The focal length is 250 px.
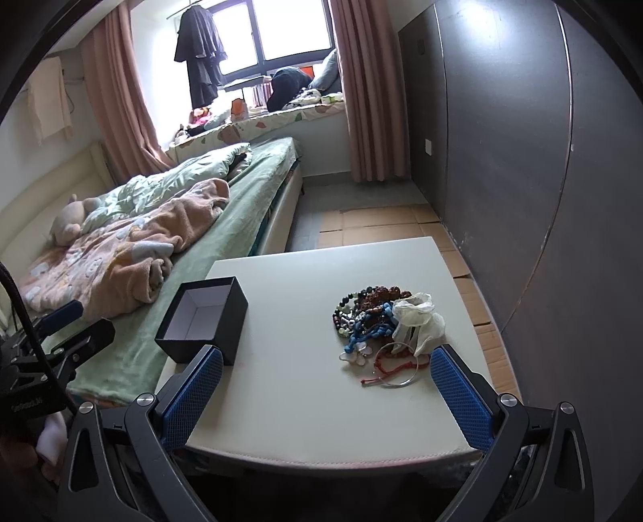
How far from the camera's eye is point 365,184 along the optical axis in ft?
5.882

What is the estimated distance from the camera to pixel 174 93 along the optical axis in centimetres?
163.8

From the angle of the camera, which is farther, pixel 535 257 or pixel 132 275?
pixel 535 257

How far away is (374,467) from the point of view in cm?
18.0

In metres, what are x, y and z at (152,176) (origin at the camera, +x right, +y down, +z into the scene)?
(-0.999, -0.574, 1.088)

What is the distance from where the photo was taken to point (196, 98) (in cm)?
161.9

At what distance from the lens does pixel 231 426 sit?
0.764 feet

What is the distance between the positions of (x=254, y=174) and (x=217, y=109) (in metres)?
1.982

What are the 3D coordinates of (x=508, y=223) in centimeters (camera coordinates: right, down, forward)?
(58.1, -16.6, 61.7)

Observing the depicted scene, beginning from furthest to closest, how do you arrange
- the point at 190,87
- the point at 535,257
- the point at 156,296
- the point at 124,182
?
the point at 124,182, the point at 190,87, the point at 535,257, the point at 156,296

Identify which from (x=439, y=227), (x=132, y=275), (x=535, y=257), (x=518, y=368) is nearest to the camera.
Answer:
(x=132, y=275)

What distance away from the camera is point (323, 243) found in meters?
1.289

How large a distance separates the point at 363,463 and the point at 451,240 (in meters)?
1.176

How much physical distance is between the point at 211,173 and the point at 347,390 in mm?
935

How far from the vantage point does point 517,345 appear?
590 mm

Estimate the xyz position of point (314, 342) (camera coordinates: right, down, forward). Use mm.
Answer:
(-14, 86, 314)

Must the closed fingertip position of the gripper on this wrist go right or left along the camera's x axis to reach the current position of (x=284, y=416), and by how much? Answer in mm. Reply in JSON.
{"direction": "left", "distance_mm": 46}

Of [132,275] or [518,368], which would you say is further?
[518,368]

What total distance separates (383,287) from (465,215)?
85.6 cm

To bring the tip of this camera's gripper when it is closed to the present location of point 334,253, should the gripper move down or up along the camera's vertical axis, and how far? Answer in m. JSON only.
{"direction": "up", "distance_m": 0.078}

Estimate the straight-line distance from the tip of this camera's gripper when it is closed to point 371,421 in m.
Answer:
0.155

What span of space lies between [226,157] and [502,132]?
3.497 feet

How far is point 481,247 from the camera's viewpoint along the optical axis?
826 mm

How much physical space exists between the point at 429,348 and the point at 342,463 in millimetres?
157

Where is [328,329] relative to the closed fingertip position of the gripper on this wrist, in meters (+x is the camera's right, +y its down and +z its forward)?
(0.003, 0.035, 0.197)

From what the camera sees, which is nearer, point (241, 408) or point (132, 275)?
point (241, 408)

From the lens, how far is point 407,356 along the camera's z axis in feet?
0.892
